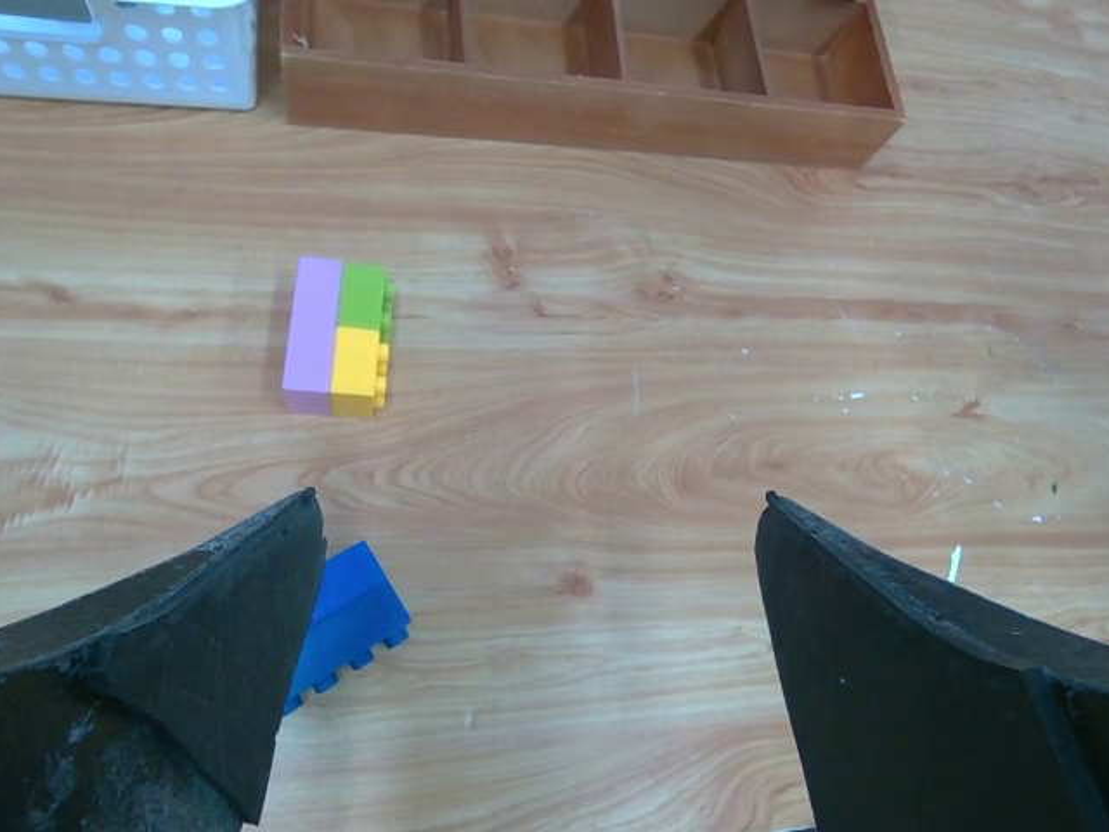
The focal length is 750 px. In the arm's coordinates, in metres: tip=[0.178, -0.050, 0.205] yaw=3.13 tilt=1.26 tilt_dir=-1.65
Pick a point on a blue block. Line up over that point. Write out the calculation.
Blue block: at (363, 619)
Spot straight below the gripper: (441, 615)
Offset right in the picture: about -0.034 m
Offset up in the picture: about -0.005 m
Picture right, in the arm's axes = (cos(yaw), sin(yaw)) = (cos(3.13), sin(3.13)) = (-1.000, 0.012)
Picture up, in the arm's axes = (-sin(yaw), cos(yaw)) = (-0.012, -1.000)
Move = offset right * picture right + offset up * picture up = -0.034 * (-1.000, 0.012) + (-0.005) * (-0.012, -1.000) = (0.034, 0.005) m
New position = tip + move = (0.178, -0.050) + (0.034, 0.005) = (0.212, -0.045) m
Distance to move = sqrt(0.034^2 + 0.005^2) = 0.034 m
Lined up already (within 0.02 m)? 0.034 >= 0.02, so no
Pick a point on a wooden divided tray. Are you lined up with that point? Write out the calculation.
Wooden divided tray: at (612, 77)
Spot straight below the gripper: (441, 615)
Offset right in the picture: about 0.074 m
Offset up in the picture: about 0.289 m
Picture right, in the arm's axes = (cos(yaw), sin(yaw)) = (cos(3.13), sin(3.13)) = (-1.000, 0.012)
Picture up, in the arm's axes = (-sin(yaw), cos(yaw)) = (-0.012, -1.000)
Move = offset right * picture right + offset up * picture up = 0.074 * (-1.000, 0.012) + 0.289 * (-0.012, -1.000) = (-0.077, -0.288) m
New position = tip + move = (0.178, -0.050) + (-0.077, -0.288) = (0.101, -0.338) m
Distance to move = sqrt((-0.077)^2 + (-0.288)^2) = 0.298 m
Lined up (within 0.02 m)? 0.298 >= 0.02, so no
